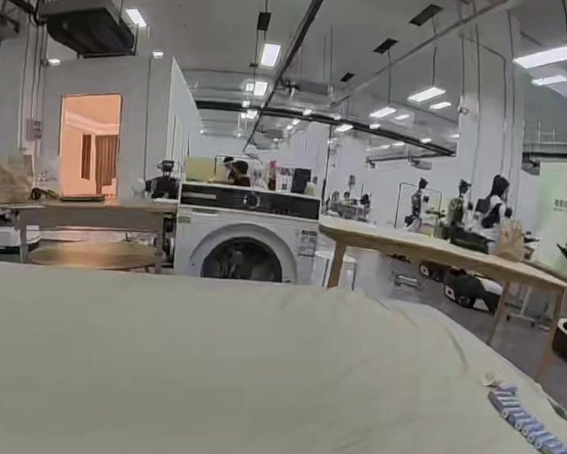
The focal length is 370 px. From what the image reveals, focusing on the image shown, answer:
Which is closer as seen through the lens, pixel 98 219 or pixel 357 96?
pixel 98 219

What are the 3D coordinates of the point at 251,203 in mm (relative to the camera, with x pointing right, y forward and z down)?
(-124, 1485, -94)

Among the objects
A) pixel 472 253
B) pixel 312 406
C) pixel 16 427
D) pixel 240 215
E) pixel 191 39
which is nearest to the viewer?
pixel 16 427

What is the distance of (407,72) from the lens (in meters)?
8.069

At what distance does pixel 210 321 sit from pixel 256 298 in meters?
0.227

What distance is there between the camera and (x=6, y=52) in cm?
463.9

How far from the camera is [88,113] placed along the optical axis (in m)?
6.000

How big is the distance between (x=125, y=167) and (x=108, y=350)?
6.083 metres

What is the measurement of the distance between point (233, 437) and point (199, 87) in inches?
351.22

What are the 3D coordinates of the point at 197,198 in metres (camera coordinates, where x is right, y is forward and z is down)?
(-0.338, 1.453, -0.120)

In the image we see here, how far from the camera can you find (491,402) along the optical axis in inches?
22.91

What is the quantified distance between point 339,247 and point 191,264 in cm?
63.2

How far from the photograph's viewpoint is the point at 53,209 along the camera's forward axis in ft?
4.758

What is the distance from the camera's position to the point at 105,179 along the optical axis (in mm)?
6320

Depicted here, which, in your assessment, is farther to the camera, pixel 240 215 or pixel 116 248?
pixel 116 248

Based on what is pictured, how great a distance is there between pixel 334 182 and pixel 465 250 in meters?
6.171

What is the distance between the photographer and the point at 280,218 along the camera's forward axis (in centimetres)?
150.5

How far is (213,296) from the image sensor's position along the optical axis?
89.3cm

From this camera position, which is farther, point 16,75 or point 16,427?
point 16,75

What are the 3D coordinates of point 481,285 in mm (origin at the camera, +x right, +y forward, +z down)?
(2287, 3869, 491)

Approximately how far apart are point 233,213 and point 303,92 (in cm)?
770.3

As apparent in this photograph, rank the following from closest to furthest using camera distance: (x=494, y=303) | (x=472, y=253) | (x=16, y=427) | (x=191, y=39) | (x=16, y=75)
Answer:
(x=16, y=427) < (x=472, y=253) < (x=494, y=303) < (x=16, y=75) < (x=191, y=39)

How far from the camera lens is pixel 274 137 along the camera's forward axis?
8.157m
